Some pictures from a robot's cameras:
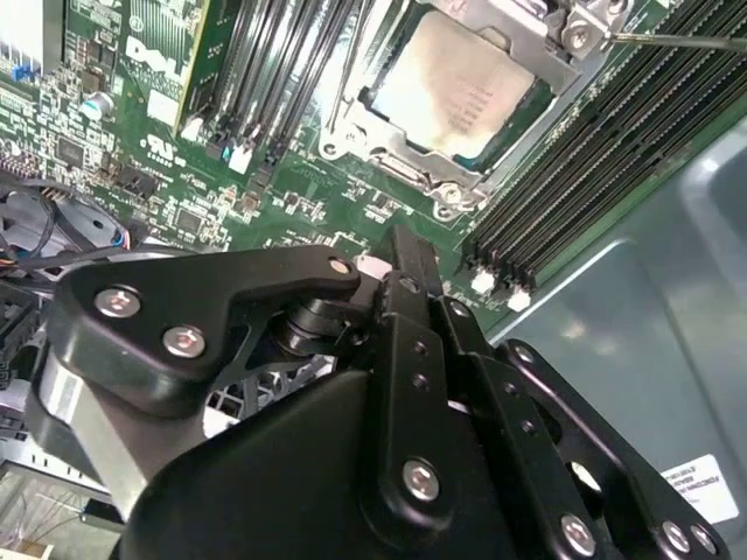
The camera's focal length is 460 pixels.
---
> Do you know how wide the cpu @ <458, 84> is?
Approx. 4.4 centimeters.
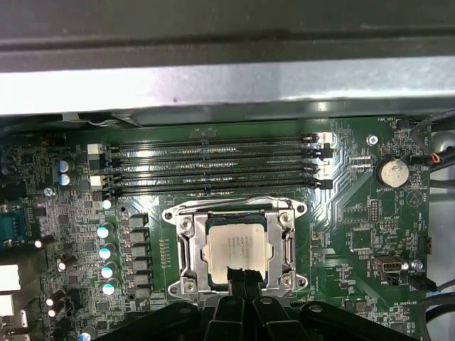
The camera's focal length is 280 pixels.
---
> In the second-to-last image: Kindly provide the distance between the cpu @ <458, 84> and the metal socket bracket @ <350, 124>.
Approx. 4.3 centimeters.
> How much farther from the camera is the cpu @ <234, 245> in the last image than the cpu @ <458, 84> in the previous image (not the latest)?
3.8 centimeters.
